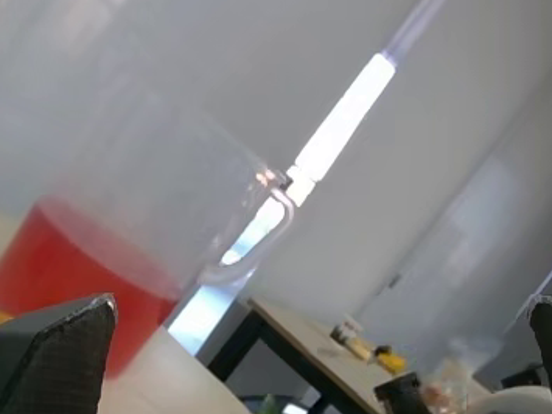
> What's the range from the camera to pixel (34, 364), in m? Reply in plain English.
In this image, the depth of pixel (34, 364) is roughly 0.068 m.
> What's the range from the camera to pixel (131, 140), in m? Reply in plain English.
In this image, the depth of pixel (131, 140) is roughly 0.545 m.
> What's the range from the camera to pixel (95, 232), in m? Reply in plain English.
In this image, the depth of pixel (95, 232) is roughly 0.533 m.
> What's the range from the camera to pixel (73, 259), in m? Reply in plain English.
In this image, the depth of pixel (73, 259) is roughly 0.528 m.
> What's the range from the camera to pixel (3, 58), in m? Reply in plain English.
In this image, the depth of pixel (3, 58) is roughly 0.853 m.
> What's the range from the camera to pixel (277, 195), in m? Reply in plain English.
In this image, the depth of pixel (277, 195) is roughly 0.643 m.
